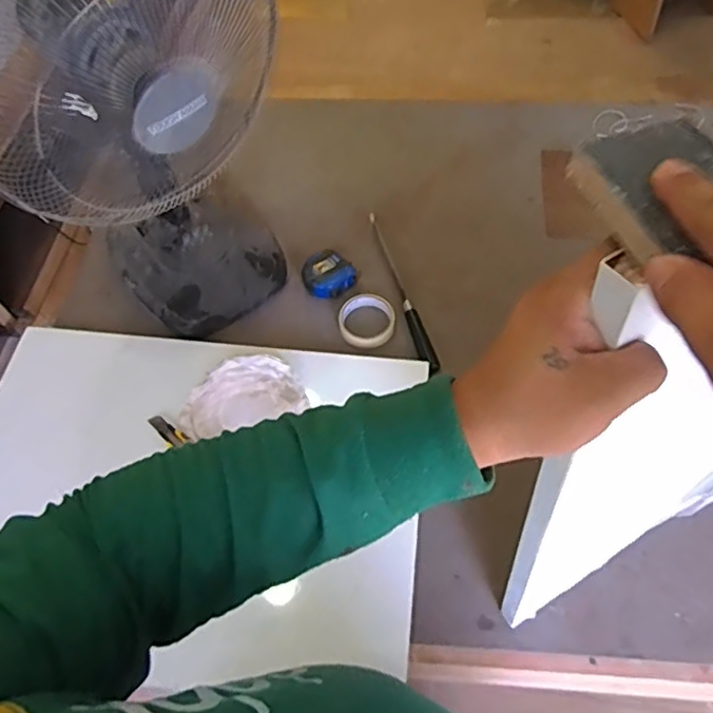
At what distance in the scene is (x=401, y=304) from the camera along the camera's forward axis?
3.254ft

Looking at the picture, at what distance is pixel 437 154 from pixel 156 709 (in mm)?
1047

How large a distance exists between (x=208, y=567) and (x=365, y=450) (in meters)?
0.107

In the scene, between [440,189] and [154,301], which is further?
[440,189]

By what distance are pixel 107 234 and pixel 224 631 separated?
0.663m

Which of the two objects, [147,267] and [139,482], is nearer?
[139,482]

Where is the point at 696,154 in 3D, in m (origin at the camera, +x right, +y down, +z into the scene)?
(0.152, -0.091, 0.269)

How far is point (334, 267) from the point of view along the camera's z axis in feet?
3.274

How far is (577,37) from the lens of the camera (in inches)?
79.71

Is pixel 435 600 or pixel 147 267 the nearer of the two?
pixel 435 600

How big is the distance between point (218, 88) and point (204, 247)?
1.173 feet

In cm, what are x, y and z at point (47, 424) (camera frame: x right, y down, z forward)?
(-46.7, 9.7, 95.0)

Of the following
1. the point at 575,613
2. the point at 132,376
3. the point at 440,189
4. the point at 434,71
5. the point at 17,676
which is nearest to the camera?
the point at 17,676

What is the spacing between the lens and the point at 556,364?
0.964 ft

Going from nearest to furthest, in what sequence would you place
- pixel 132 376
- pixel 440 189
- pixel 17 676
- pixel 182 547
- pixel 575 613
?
pixel 17 676 → pixel 182 547 → pixel 575 613 → pixel 132 376 → pixel 440 189

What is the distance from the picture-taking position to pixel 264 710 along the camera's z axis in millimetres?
316

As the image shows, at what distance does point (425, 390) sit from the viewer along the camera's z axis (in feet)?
1.145

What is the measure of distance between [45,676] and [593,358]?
0.284 meters

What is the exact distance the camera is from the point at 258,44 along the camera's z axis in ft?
2.418

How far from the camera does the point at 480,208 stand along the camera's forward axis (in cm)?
108.1

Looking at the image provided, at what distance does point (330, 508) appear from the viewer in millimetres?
340

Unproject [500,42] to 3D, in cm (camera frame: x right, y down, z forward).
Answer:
(51.4, -113.0, 210.7)

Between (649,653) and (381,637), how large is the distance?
309 millimetres
